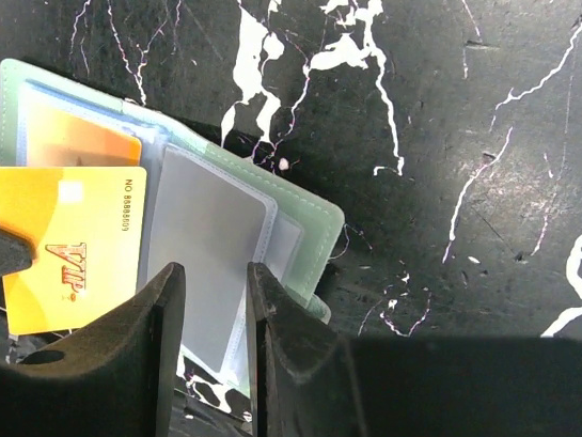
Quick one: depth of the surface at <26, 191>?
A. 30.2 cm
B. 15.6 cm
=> B
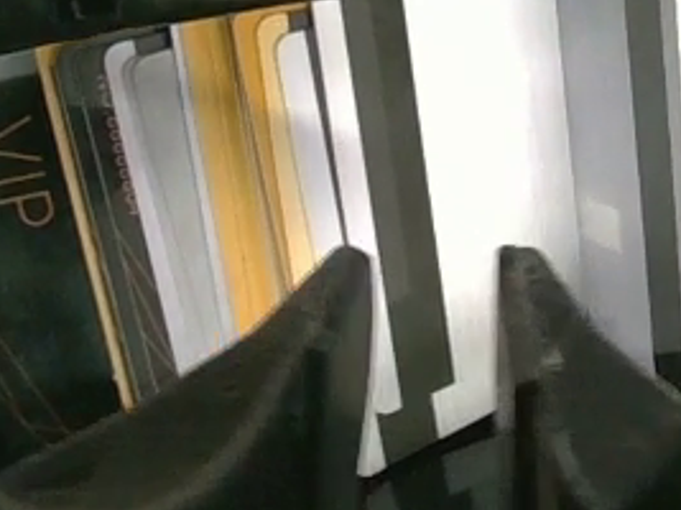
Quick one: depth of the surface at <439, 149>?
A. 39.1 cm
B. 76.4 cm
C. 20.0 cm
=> C
